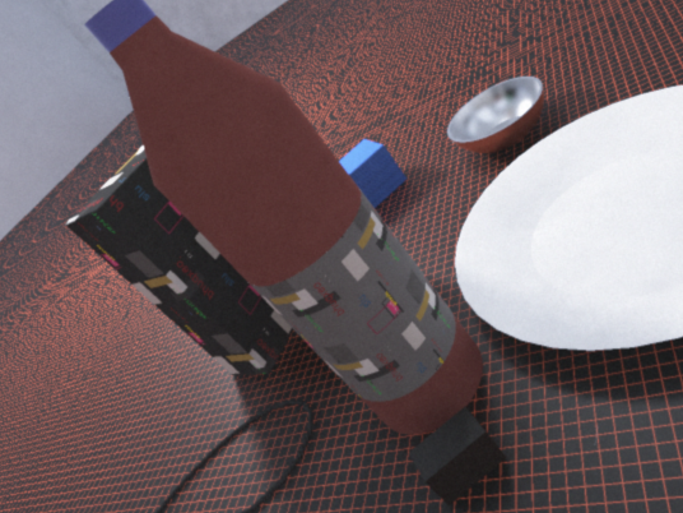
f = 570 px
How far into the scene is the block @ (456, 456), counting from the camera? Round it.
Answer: 32 cm.
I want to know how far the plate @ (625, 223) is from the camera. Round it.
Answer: 41 cm.
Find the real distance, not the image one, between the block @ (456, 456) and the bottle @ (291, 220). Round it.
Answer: 16 cm.
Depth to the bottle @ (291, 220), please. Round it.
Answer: 30 cm.
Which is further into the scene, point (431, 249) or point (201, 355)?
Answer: Point (201, 355).
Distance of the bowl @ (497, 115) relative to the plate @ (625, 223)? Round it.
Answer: 26 cm.
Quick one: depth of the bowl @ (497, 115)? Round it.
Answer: 62 cm.
